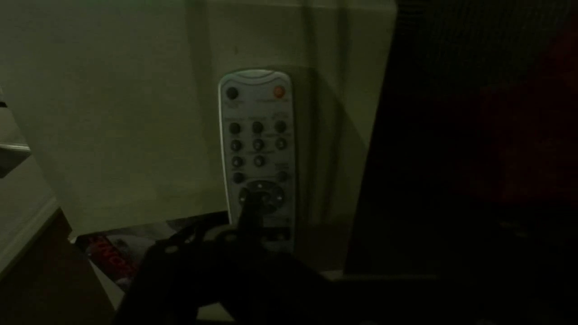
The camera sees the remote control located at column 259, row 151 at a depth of 21.5 centimetres.
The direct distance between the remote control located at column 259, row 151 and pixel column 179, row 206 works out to 9.1 centimetres.
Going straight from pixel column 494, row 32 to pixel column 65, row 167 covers 35.3 centimetres.
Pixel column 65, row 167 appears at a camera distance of 26.8 centimetres.
